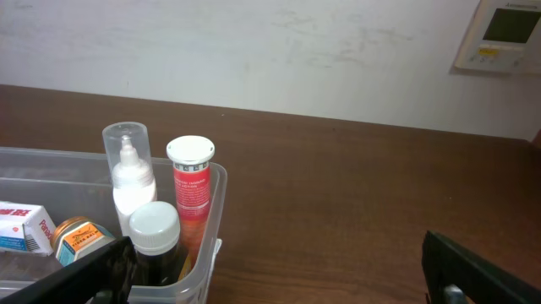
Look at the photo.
Determine the physical width of the white cap at pixel 155,225. Answer in inches. Roughly is fine. Say it as you would aloud.
Answer: One inch
Checking: how far is the white cap at pixel 155,225 from my camera right now (inches)? Roughly is fine. Say it as you would aloud.
Answer: Seven inches
